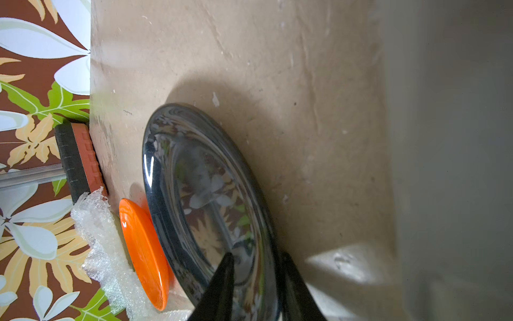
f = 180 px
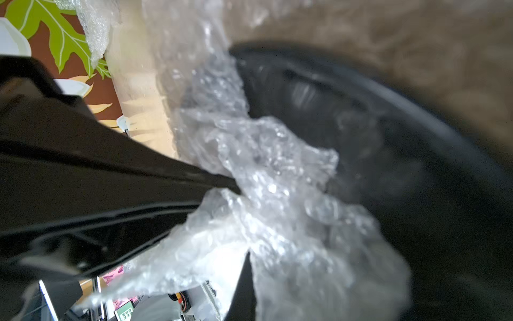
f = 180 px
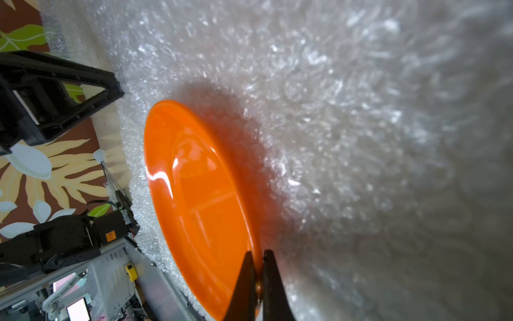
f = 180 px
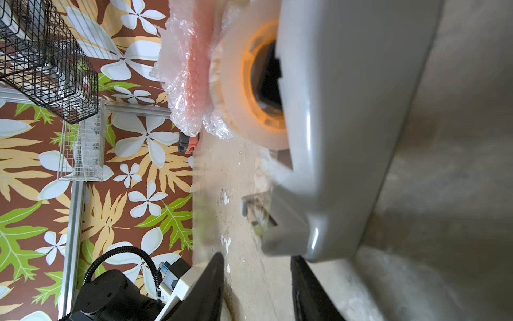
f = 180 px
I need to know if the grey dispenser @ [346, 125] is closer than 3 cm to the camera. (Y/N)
N

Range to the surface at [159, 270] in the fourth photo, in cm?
30.3 cm, roughly.

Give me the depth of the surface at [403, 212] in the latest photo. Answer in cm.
I'd estimate 6.9 cm.

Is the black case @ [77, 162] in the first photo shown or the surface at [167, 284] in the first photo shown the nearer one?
I'd say the surface at [167, 284] in the first photo shown.

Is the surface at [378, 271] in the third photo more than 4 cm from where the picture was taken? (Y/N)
Y

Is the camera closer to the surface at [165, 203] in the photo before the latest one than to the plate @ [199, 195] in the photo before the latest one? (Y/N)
N

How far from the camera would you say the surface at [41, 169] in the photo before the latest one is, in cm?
It's about 51.9 cm away.

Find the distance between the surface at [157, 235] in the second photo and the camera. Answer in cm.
About 8.4 cm.

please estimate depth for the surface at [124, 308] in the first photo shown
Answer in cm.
It's roughly 57.1 cm from the lens.

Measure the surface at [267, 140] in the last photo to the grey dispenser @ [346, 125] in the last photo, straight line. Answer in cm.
roughly 2.8 cm

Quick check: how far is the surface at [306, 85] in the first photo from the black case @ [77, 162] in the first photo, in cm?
Around 53.7 cm, point to point.

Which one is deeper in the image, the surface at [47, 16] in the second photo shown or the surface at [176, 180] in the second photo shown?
Probably the surface at [47, 16] in the second photo shown.

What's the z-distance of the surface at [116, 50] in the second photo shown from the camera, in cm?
It's roughly 27.9 cm from the lens.

